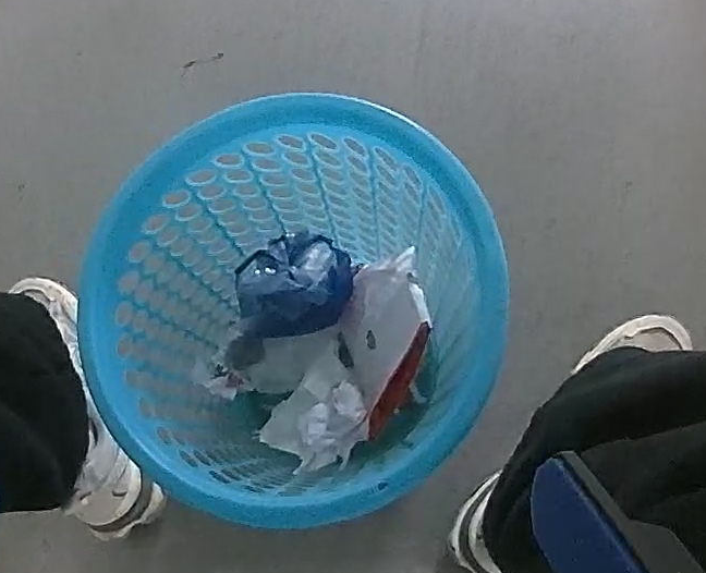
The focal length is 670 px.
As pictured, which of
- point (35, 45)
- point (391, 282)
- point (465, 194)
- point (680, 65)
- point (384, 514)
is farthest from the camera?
point (35, 45)

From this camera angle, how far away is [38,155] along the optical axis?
0.743 m

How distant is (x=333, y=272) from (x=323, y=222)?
0.157 ft

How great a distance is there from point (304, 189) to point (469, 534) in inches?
12.31

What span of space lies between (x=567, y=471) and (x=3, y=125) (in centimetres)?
85.2

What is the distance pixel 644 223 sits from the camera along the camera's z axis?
24.77 inches

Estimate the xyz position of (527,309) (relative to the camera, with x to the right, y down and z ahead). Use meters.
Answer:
(0.165, 0.022, 0.619)

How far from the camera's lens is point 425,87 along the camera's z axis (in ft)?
2.309

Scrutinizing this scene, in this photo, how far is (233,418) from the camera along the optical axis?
550 millimetres

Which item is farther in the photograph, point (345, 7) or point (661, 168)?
point (345, 7)

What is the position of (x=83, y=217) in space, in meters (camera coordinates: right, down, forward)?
(-0.301, -0.078, 0.709)

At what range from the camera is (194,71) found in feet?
2.456

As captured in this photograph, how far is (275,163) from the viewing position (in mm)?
482

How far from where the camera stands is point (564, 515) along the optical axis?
10.3cm

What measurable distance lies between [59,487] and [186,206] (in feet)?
0.788

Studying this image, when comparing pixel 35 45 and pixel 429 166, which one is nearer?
pixel 429 166

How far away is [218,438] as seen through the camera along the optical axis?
50.5 cm

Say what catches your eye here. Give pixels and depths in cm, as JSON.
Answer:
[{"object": "wastebasket", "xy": [293, 305], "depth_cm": 53.3}, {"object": "carton", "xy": [393, 338], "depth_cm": 49.9}, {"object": "paper", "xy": [317, 421], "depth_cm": 50.8}]
